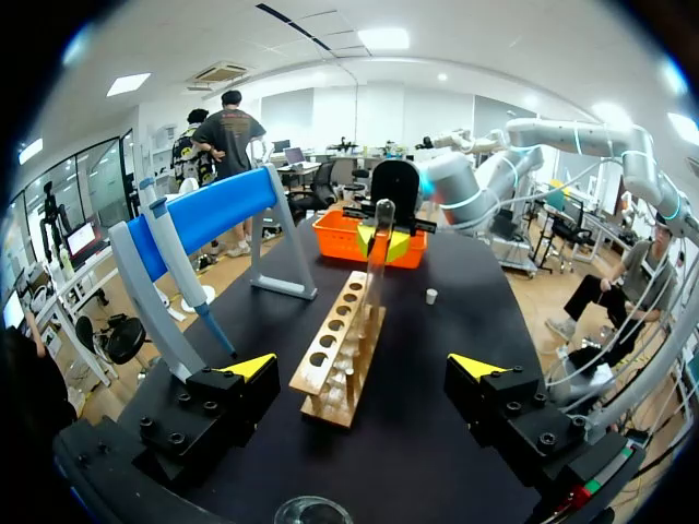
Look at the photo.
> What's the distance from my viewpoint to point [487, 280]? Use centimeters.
Looks like 55.6 cm.
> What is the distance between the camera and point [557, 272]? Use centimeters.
Roughly 209.0 cm.
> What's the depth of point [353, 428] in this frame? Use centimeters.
It's 25.5 cm away.
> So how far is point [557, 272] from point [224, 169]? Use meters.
Roughly 3.729 m in a straight line.
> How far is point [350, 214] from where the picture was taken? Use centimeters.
Its depth is about 33.3 cm.
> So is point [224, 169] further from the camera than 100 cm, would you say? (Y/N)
Y
